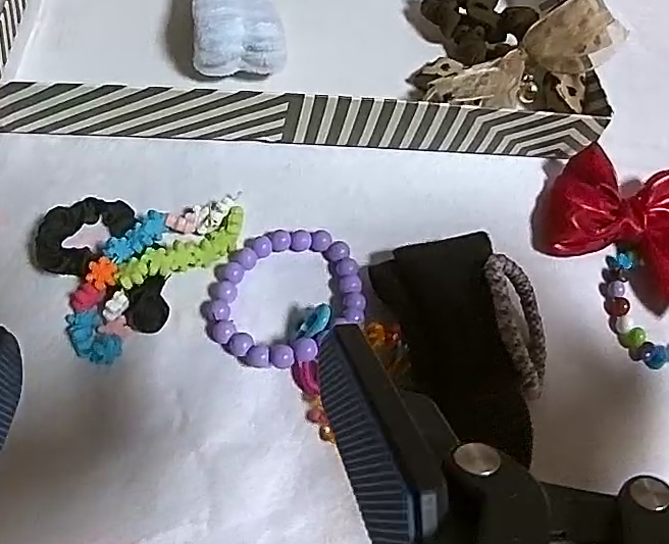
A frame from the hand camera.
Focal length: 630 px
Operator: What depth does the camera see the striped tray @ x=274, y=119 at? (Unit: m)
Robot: About 0.287 meters.
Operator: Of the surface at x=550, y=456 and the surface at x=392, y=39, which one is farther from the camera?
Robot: The surface at x=392, y=39.
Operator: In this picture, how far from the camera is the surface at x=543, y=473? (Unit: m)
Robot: About 0.254 meters.
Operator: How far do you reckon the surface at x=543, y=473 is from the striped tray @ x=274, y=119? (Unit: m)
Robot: About 0.202 meters.
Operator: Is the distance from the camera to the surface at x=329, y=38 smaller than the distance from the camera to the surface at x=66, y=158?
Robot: No.
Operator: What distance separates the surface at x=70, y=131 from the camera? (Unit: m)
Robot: About 0.279 meters.
